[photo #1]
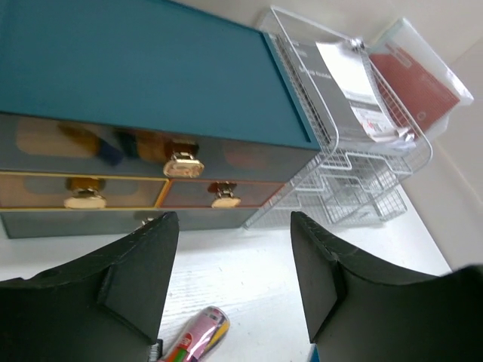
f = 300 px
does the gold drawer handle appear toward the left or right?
left
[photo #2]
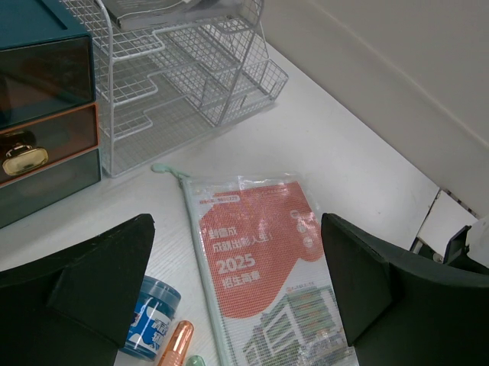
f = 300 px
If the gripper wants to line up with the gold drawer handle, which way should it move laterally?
left
